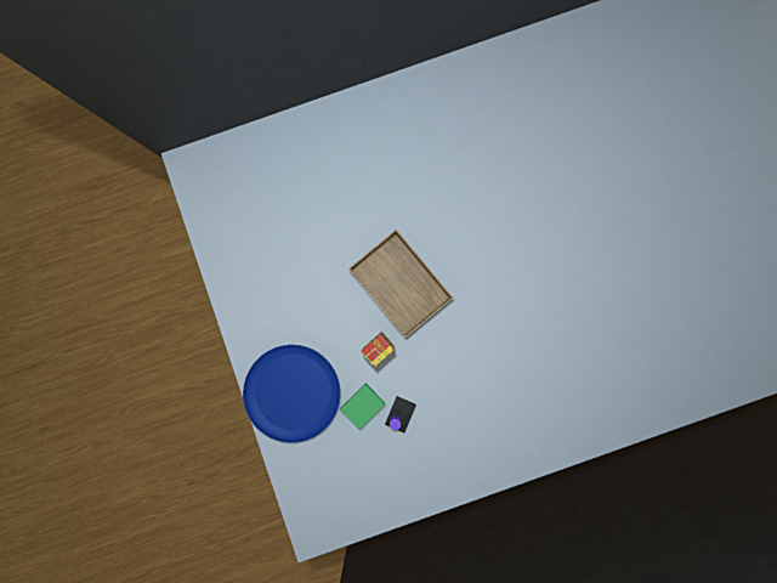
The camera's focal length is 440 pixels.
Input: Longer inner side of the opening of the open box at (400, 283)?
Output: 8.4 in.
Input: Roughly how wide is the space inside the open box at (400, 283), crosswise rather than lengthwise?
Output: 5.8 in.
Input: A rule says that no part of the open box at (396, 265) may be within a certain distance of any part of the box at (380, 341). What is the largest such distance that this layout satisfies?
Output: 1.4 in.
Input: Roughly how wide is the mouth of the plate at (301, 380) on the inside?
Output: 9.4 in.
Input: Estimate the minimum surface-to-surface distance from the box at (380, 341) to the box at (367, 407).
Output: 2.5 in.
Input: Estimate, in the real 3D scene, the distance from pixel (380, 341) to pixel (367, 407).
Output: 8.1 in.
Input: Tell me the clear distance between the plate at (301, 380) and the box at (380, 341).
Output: 3.6 in.
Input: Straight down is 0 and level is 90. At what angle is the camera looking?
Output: 2°.
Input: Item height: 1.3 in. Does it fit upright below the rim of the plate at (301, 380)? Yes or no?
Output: No.
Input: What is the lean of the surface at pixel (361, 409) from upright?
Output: 90°.
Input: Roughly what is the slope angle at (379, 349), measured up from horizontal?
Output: 0°.
